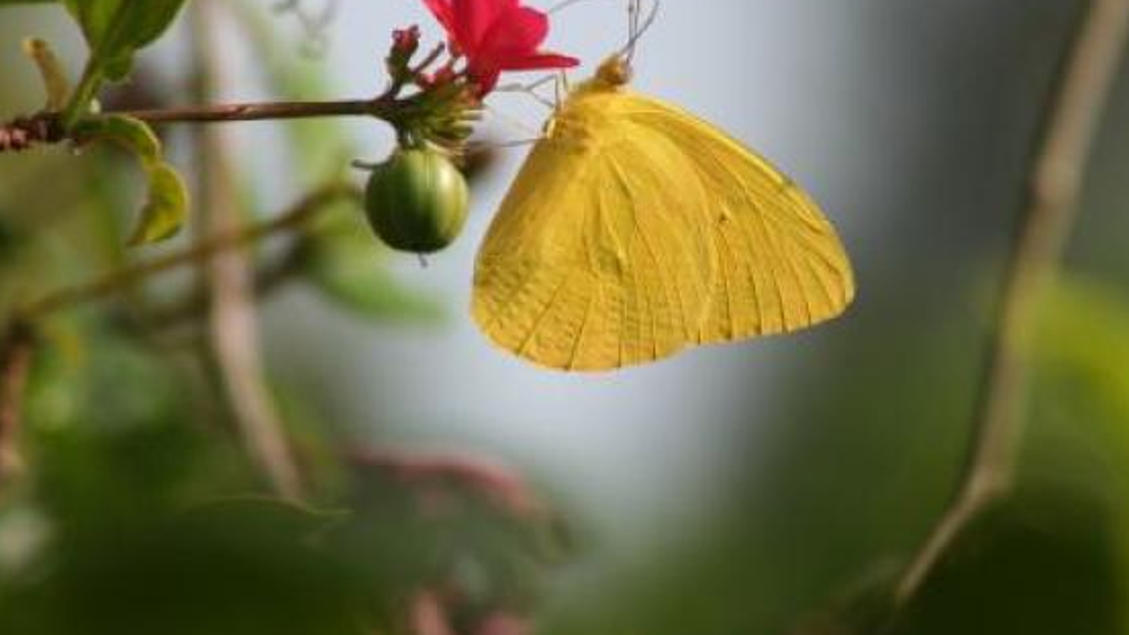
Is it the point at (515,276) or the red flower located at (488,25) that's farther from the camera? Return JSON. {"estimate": "point at (515,276)"}
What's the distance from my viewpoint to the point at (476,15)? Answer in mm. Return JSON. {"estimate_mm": 369}
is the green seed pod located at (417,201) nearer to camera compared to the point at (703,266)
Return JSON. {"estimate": true}
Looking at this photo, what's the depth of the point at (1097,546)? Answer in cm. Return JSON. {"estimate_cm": 26.6}
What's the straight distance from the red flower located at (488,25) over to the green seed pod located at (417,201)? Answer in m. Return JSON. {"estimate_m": 0.019}
